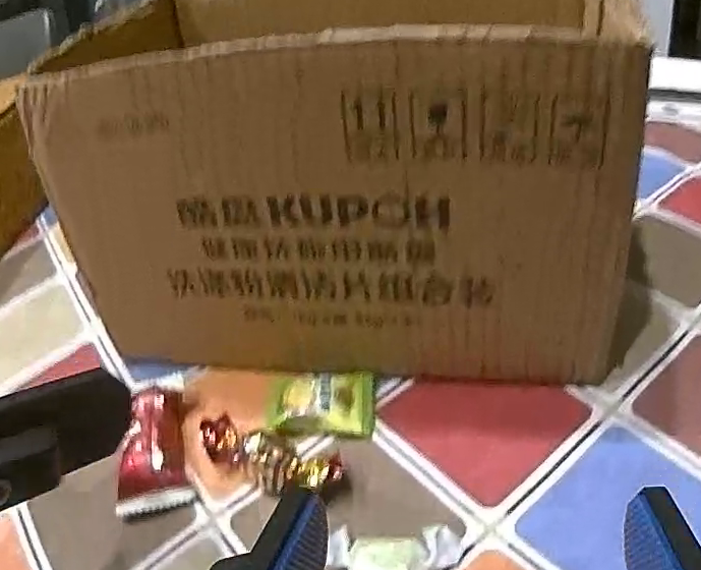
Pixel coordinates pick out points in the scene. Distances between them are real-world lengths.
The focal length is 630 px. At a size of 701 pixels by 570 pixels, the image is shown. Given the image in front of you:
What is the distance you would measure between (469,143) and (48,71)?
0.587 feet

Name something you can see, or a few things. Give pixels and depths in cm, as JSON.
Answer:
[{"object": "pale green candy", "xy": [393, 558], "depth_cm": 19.6}, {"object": "red packet", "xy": [152, 449], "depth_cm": 24.1}, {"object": "green packet", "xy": [319, 403], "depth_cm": 25.2}]

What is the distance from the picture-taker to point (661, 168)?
397 millimetres

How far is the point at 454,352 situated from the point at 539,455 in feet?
0.178

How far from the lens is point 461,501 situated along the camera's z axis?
0.220m

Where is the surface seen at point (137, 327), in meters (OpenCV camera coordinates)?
(-0.101, 0.018, 0.285)

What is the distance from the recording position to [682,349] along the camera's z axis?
0.856 feet

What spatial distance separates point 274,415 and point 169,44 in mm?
216

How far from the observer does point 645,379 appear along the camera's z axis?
25.1cm

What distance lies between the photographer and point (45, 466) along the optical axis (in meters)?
0.099

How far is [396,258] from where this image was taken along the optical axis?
0.226 metres

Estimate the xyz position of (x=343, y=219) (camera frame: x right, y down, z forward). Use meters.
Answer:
(-0.003, -0.023, 0.221)

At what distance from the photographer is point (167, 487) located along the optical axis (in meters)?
0.234

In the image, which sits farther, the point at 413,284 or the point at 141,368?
the point at 141,368

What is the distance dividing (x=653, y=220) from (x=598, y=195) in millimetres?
186

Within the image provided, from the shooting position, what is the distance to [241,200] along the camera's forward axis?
22.5 centimetres

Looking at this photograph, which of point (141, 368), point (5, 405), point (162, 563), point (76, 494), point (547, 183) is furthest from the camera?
point (141, 368)

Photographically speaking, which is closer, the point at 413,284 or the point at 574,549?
the point at 574,549
